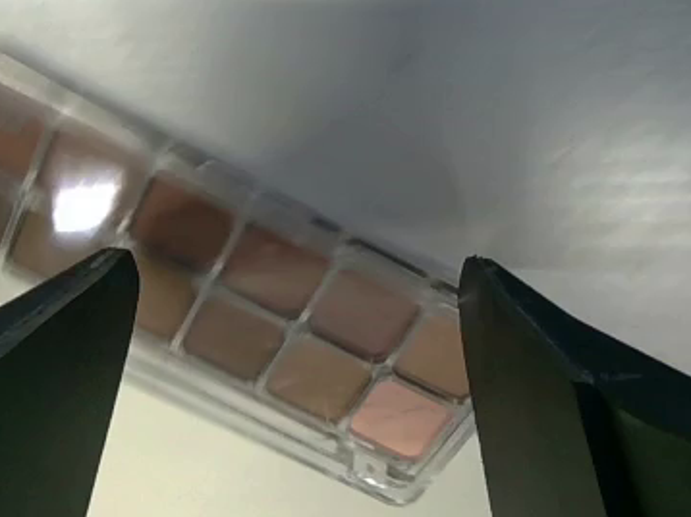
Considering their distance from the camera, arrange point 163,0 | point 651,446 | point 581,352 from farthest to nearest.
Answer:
point 163,0 → point 581,352 → point 651,446

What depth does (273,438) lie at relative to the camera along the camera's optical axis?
0.185 meters

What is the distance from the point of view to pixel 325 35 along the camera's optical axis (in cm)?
13.5

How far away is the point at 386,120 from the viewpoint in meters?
0.141

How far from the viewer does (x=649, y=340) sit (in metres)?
0.162

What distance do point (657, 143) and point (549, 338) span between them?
60mm

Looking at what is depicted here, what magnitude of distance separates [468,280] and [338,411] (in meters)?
0.053

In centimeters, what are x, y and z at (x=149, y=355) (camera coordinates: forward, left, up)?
(17.6, 4.5, -2.2)

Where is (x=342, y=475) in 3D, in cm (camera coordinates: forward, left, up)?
(19.0, 0.1, -5.2)

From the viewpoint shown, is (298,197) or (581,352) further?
(298,197)

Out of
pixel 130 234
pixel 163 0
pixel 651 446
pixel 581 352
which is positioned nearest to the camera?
pixel 651 446

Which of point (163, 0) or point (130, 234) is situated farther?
point (130, 234)

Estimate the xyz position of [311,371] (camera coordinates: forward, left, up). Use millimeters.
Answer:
(172, 8, -25)

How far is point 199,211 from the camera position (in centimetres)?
15.4

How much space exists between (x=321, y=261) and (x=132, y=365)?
5.5 centimetres

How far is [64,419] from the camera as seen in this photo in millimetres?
114

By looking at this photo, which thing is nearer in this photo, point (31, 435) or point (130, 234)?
point (31, 435)

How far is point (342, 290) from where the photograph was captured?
0.525 ft

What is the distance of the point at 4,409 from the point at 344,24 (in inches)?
3.30

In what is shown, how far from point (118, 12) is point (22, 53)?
22 millimetres

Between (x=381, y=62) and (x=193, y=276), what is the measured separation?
61mm

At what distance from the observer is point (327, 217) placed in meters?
0.152

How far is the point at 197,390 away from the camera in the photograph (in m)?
0.179
